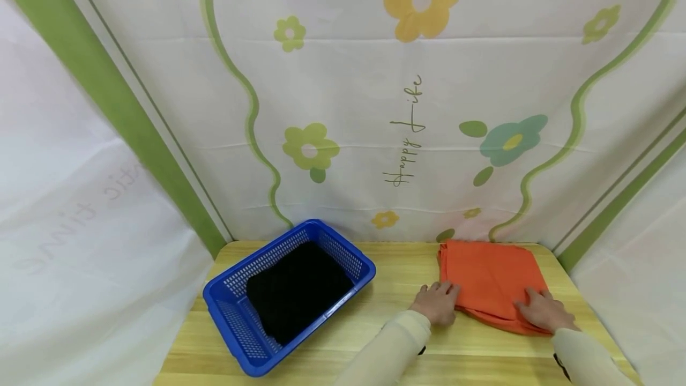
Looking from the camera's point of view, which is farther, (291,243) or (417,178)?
(291,243)

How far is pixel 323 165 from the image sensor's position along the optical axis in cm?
56.1

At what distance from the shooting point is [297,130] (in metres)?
0.491

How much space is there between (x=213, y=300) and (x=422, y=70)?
2.189ft

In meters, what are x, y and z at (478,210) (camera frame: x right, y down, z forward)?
(0.367, 0.051, 0.677)

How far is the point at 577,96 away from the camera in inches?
17.50

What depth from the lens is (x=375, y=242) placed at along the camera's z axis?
800 mm

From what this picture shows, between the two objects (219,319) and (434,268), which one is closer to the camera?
(219,319)

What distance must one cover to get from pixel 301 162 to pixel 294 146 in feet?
0.154

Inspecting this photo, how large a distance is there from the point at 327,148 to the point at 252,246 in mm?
525

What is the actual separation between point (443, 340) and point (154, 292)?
0.641m

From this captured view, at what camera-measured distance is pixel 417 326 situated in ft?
1.414

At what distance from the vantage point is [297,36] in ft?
1.250

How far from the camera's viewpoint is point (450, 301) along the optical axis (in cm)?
53.0

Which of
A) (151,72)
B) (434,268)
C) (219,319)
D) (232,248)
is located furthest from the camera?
(232,248)

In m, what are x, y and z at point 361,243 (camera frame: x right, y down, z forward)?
(0.059, 0.179, 0.808)

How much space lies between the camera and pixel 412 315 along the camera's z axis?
0.450 m

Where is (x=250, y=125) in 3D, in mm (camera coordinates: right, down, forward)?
(-191, -155, 514)

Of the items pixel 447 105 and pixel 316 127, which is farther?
pixel 316 127

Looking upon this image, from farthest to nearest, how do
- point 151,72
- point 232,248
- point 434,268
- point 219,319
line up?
point 232,248
point 434,268
point 219,319
point 151,72

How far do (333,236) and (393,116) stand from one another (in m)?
0.394

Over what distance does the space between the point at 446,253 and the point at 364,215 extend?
26.1 cm

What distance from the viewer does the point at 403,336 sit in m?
0.391
